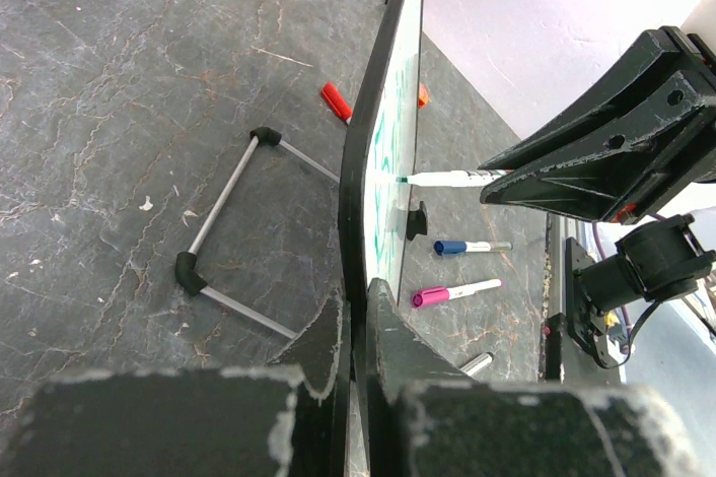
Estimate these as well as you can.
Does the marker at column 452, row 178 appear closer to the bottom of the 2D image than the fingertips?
No.
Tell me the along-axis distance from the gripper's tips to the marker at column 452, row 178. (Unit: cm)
11.4 centimeters.
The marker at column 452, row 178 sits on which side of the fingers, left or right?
Right.
